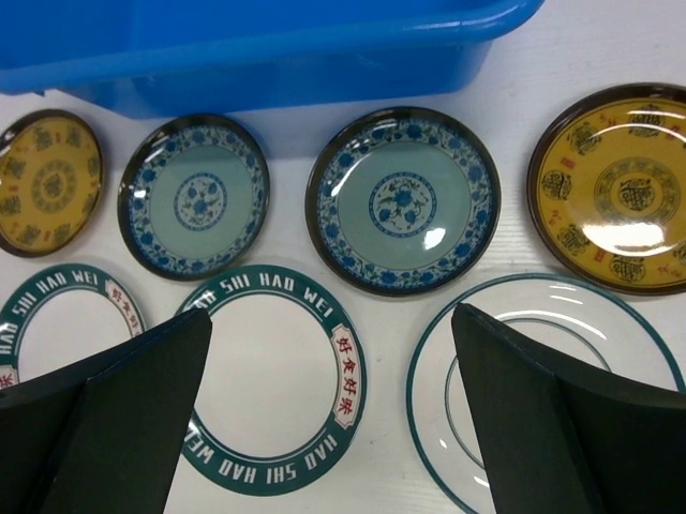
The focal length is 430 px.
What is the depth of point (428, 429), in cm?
31.6
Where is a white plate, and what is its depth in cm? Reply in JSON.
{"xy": [70, 313], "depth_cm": 40.4}
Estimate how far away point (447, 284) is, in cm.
31.2
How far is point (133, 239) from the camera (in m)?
0.382
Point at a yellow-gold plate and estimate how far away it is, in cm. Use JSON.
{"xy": [50, 157], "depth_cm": 42.8}
